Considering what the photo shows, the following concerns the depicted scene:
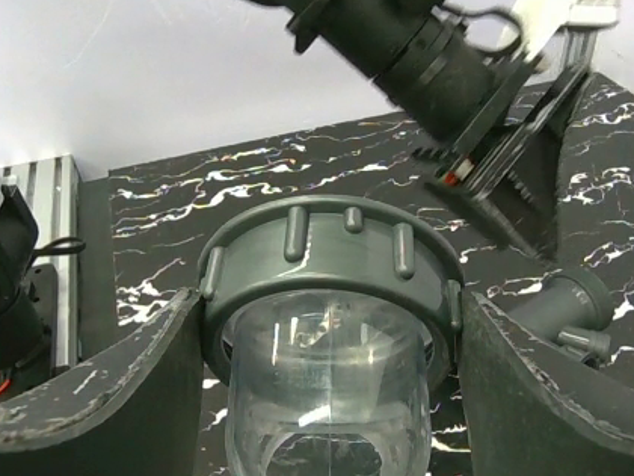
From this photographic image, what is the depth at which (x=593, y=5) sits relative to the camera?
34.0 cm

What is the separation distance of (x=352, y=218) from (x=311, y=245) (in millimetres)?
11

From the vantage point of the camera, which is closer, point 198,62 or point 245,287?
point 245,287

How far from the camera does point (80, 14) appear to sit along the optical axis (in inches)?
25.53

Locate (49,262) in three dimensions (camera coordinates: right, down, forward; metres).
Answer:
(-0.264, 0.024, 0.595)

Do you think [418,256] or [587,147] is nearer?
[418,256]

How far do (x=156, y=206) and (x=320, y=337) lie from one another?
0.57 meters

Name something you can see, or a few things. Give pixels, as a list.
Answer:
- clear connector (328, 431)

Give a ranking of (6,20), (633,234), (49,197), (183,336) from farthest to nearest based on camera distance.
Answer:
(49,197) → (6,20) → (633,234) → (183,336)

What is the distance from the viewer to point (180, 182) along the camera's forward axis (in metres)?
0.69

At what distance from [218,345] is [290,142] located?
62.8 cm

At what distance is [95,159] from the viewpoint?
2.502 feet

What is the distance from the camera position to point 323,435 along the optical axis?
12.2 cm

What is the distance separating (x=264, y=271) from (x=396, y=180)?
0.56 metres

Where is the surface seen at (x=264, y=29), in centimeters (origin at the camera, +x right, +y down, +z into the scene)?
(-6.3, -25.2, 71.2)

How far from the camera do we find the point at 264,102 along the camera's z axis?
0.77 meters

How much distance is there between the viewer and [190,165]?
2.360 ft

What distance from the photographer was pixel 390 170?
2.260 ft
